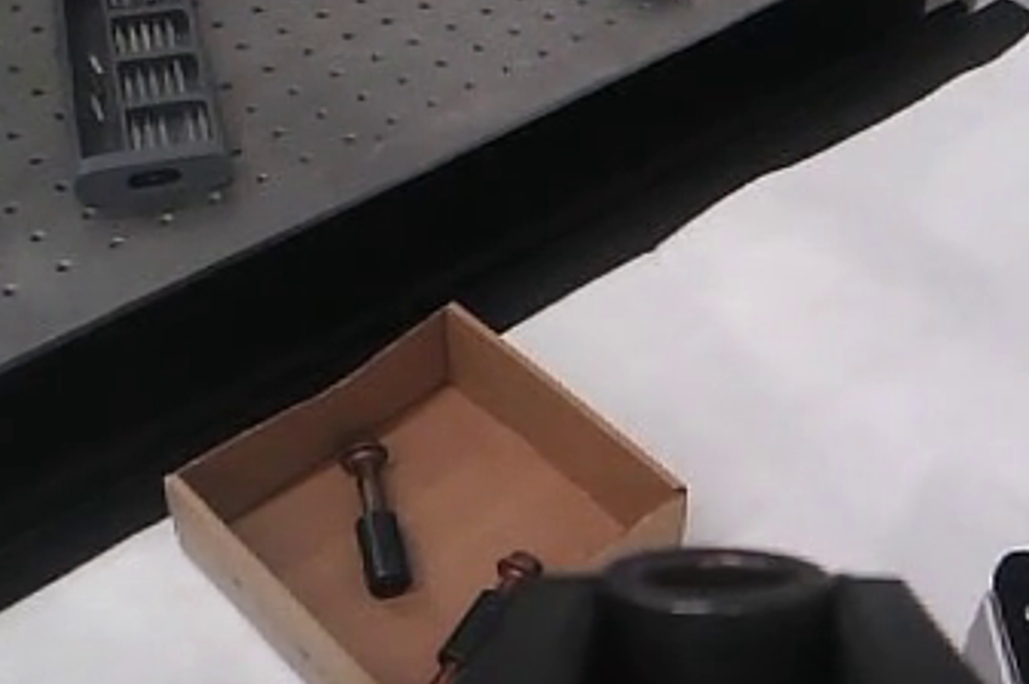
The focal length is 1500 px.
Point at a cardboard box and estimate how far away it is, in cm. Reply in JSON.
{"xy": [502, 465], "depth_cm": 67.2}
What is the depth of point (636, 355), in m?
0.726
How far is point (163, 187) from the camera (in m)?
0.695
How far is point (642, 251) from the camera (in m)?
0.795
